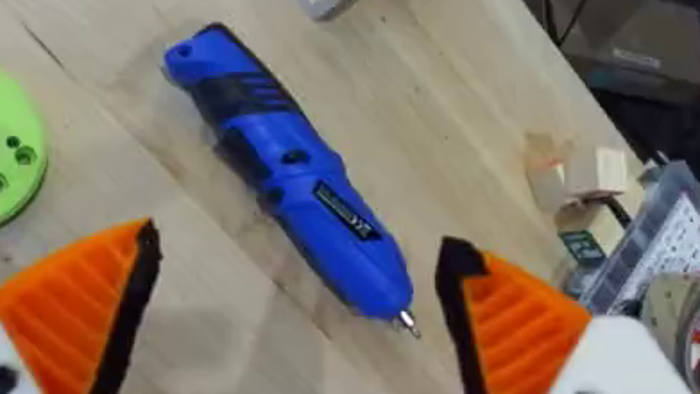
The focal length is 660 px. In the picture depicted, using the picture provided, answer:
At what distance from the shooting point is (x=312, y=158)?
0.372 meters

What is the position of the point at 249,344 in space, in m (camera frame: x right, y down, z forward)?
(-0.059, 0.087, 0.378)

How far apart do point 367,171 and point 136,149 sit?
154 mm

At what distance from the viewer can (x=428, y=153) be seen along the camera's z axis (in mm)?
469

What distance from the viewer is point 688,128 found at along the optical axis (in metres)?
2.143

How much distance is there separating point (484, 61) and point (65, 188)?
12.63 inches

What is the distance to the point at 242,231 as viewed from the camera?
1.264 ft

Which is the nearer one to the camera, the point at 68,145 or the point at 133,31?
the point at 68,145

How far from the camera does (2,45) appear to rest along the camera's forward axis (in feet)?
1.077

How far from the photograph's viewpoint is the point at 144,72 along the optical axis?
1.206 feet

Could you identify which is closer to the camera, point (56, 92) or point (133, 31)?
point (56, 92)

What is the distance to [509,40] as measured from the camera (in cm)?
52.8

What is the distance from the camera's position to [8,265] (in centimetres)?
31.5

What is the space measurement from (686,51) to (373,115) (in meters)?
1.839

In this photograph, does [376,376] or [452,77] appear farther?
[452,77]

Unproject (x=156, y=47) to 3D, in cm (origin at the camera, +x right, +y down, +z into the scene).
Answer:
(-11.2, -8.7, 37.4)

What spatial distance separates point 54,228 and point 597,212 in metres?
0.381

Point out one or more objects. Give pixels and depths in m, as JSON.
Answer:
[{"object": "slim blue pen-shaped screwdriver", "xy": [287, 183], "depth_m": 0.366}]
